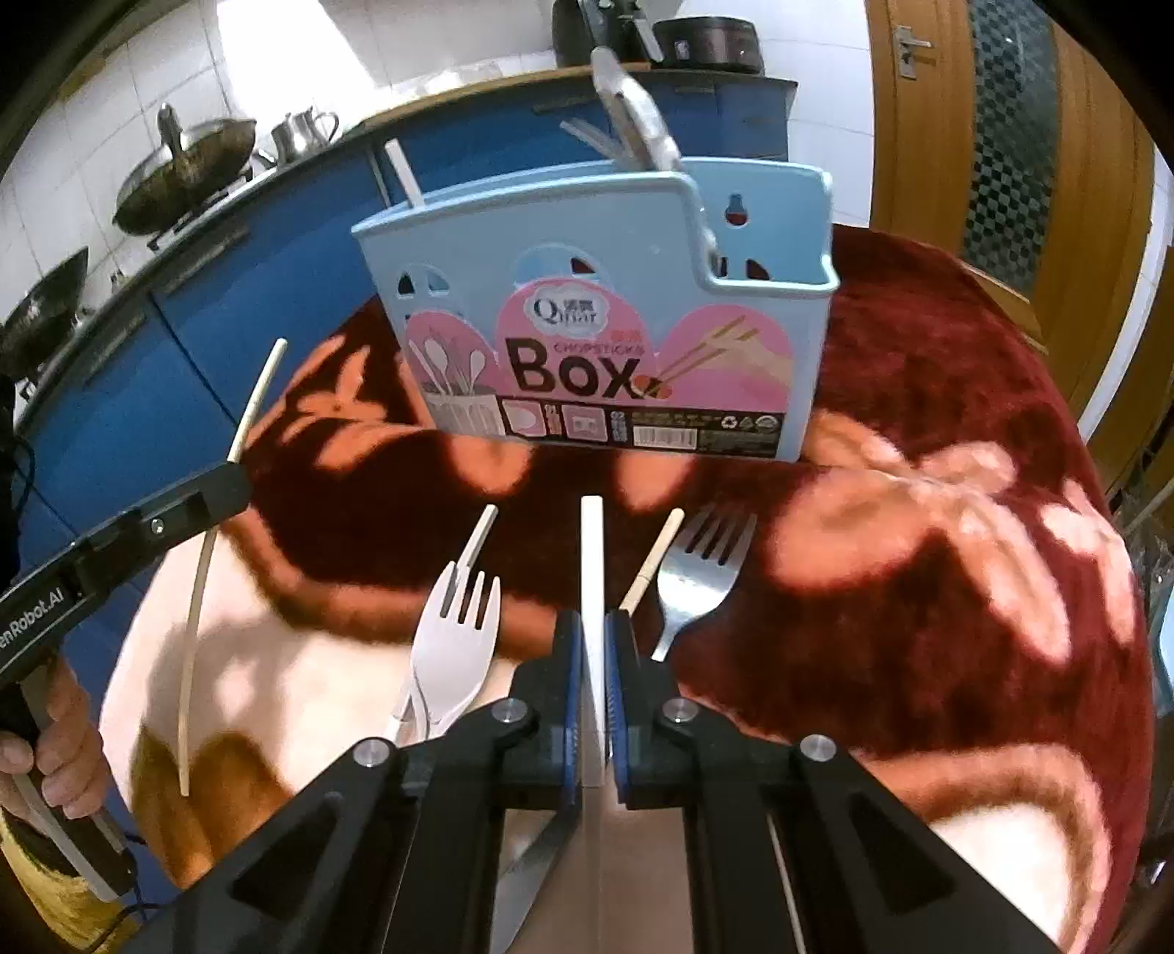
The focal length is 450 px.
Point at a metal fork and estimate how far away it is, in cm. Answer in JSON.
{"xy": [698, 571], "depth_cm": 13.6}
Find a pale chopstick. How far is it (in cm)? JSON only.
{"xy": [670, 528], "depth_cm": 15.5}
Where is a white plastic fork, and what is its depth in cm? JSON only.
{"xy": [450, 650], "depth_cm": 13.5}
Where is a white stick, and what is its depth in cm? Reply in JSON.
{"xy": [393, 147], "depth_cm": 15.0}
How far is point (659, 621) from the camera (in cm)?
13.7
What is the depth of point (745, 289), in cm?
12.4
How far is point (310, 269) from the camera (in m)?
0.499
